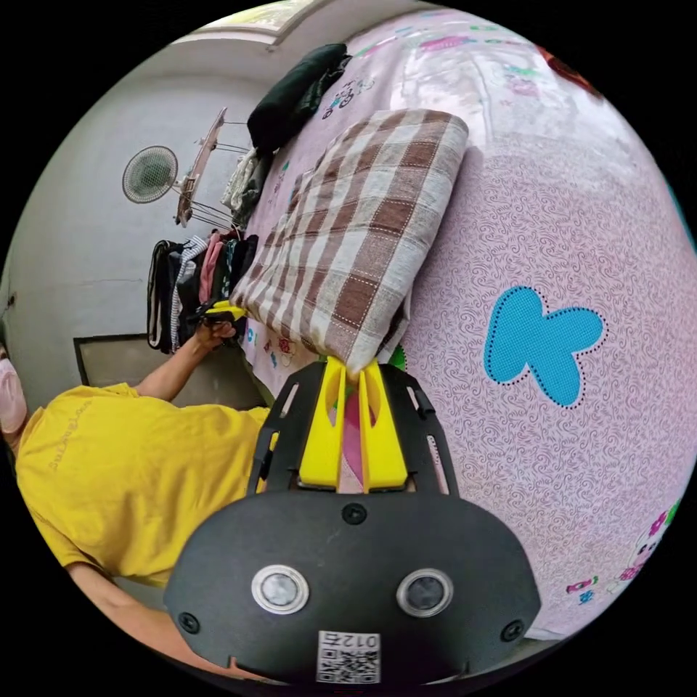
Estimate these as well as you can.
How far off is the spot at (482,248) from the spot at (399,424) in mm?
149 millimeters
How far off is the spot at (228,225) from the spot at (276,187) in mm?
764 millimeters
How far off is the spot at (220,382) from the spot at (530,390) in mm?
2132 millimeters
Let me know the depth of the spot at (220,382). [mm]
1722 millimeters
